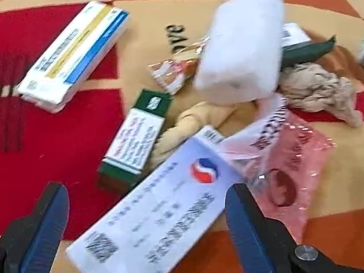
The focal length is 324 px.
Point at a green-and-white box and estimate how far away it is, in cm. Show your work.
Pixel: (135, 143)
Edges: (118, 130), (153, 147)
Apparent size = √((153 − 118)² + (147 − 130)²) = 39 px
Physical size ≈ 2.5 cm
Distance = focal length × physical size ÷ apparent size = 324 × 2.5 ÷ 39 = 20.8 cm
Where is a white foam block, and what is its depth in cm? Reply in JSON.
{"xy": [242, 56], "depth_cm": 20.1}
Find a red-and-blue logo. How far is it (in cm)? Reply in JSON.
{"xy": [204, 171], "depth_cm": 19.2}
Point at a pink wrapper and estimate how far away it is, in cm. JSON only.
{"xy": [287, 169], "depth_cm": 18.9}
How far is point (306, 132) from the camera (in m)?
0.21
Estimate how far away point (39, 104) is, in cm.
22.9
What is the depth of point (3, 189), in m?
0.19
